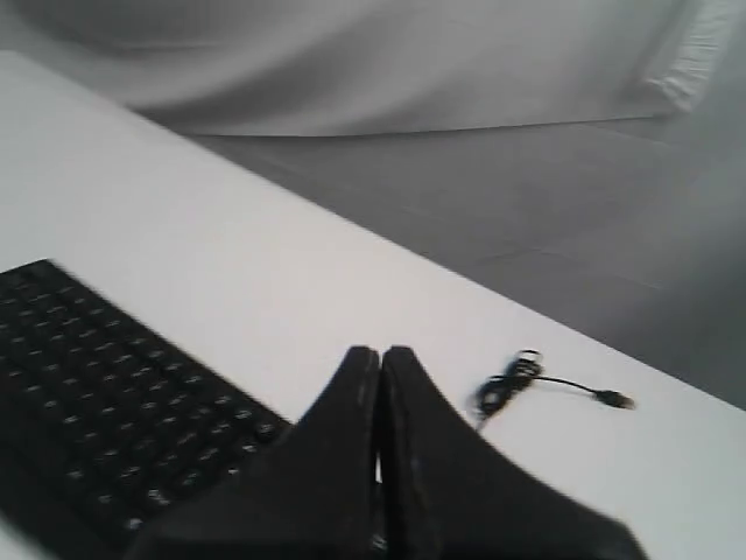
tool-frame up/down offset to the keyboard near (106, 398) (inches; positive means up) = -6
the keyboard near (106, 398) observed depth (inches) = 15
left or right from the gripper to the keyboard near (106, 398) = left
